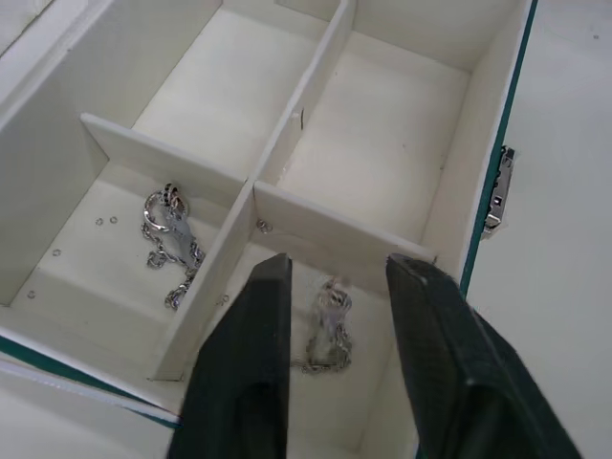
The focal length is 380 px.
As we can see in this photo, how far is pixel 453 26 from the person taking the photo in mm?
198

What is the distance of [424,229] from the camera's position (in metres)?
0.182

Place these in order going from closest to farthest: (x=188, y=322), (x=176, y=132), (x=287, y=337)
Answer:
(x=287, y=337), (x=188, y=322), (x=176, y=132)

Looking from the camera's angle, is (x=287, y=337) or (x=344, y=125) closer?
(x=287, y=337)

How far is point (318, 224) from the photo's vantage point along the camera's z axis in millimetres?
151

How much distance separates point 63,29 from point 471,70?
203mm

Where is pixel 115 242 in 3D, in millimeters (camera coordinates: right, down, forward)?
(-85, 6, 167)

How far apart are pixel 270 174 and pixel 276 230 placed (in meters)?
0.025

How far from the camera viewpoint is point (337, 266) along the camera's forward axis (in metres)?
0.168

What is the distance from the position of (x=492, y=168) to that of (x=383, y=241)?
0.046 metres

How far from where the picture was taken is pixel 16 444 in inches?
5.64

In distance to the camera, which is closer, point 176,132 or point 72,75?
point 72,75

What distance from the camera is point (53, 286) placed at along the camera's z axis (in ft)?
0.510

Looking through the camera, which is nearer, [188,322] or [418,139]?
[188,322]

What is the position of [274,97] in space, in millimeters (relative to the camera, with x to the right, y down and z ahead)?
(-17, -71, 203)

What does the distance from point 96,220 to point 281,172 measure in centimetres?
8.8

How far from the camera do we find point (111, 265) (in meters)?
0.163

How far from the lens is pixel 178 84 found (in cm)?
20.0

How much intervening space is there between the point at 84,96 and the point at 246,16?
115mm

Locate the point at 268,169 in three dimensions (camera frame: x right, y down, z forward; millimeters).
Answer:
(-16, -25, 159)

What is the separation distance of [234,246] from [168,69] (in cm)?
11.1

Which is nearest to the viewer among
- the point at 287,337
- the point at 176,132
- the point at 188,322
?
the point at 287,337

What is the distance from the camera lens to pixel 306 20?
22.4 cm
